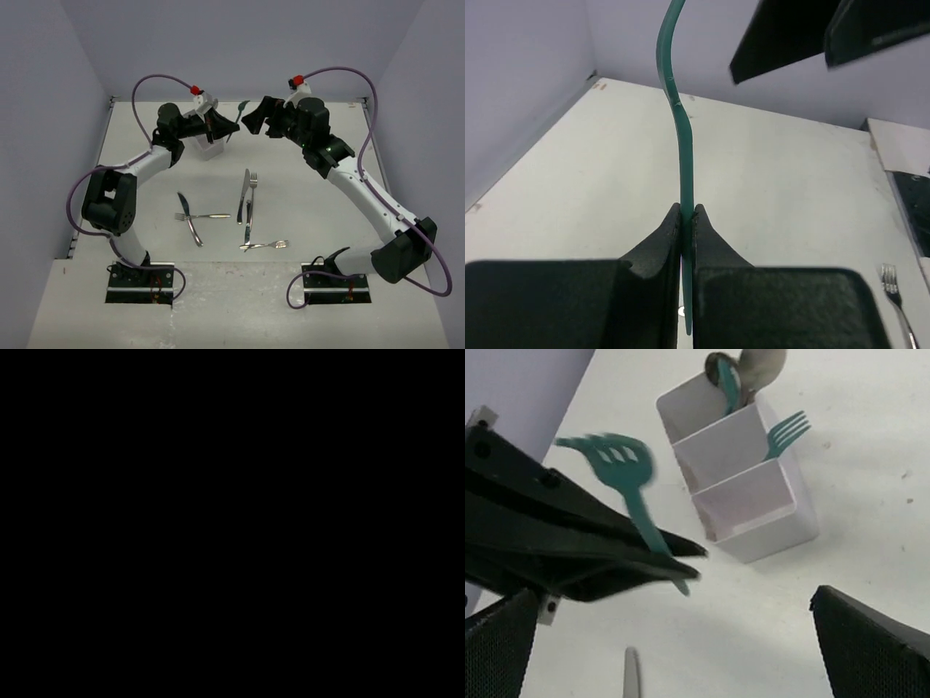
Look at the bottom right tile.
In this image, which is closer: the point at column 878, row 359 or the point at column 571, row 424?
The point at column 878, row 359.
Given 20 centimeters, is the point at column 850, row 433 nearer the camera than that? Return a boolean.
False
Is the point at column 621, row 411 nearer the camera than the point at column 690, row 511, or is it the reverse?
The point at column 690, row 511.
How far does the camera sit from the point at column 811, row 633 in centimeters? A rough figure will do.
44 centimeters.
